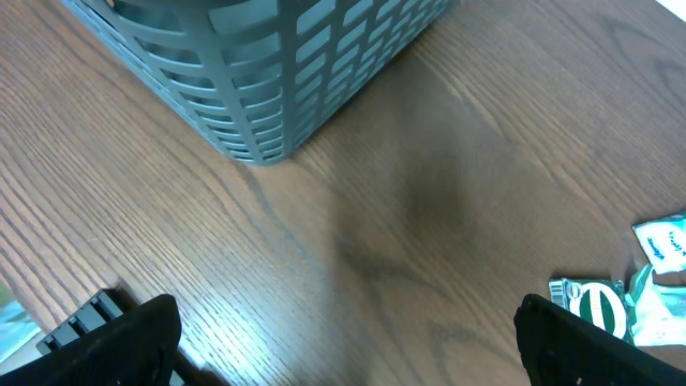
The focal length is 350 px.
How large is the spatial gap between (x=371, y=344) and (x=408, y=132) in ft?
0.721

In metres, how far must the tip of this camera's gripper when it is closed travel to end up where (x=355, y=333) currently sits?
0.242

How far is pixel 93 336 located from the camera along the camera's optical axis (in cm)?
7.1

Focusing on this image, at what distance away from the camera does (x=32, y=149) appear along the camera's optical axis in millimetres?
331

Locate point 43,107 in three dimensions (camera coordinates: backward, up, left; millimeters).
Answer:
(-342, 86, 301)

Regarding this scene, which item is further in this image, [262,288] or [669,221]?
[669,221]

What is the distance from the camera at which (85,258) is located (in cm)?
31.0

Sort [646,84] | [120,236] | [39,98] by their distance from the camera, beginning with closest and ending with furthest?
[120,236], [39,98], [646,84]

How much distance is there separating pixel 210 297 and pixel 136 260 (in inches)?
3.00

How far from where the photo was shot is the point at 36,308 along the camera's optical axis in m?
0.294

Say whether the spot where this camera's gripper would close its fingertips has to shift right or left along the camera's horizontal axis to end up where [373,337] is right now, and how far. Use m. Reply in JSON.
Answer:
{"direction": "right", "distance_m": 0.026}

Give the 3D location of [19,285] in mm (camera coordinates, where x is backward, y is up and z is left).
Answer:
(-298, -79, 282)

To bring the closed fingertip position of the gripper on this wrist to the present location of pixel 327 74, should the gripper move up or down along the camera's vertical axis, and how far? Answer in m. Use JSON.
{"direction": "up", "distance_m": 0.116}

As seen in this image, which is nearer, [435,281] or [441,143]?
[435,281]

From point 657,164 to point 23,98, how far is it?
0.694 m

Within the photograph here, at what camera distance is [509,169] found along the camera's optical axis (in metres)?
0.383

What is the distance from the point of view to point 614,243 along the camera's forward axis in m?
0.372

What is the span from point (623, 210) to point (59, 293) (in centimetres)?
56.9

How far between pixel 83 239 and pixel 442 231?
0.340m

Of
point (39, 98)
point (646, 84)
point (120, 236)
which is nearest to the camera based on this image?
point (120, 236)

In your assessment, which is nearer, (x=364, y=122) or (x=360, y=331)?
(x=360, y=331)

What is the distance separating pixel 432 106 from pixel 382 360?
27.0 cm

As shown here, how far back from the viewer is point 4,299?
294 mm

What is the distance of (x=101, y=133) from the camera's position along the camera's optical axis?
13.44 inches

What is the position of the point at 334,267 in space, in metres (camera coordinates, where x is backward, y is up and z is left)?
(-0.332, -0.070, 0.011)

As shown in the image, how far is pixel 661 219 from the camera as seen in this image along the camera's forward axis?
1.226 feet

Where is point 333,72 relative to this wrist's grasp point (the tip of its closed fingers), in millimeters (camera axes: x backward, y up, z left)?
(-151, 120, 8)
